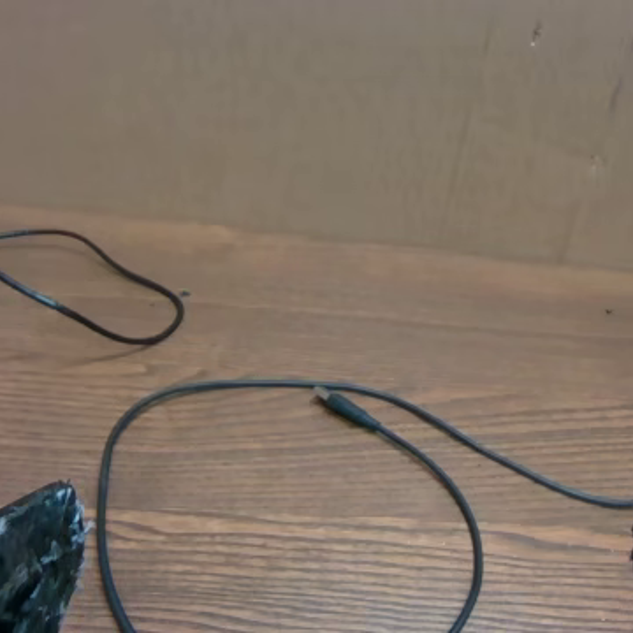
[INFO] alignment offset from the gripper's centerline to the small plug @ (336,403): left: 20 mm, then down: 142 mm
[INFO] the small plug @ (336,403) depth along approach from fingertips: 239 mm
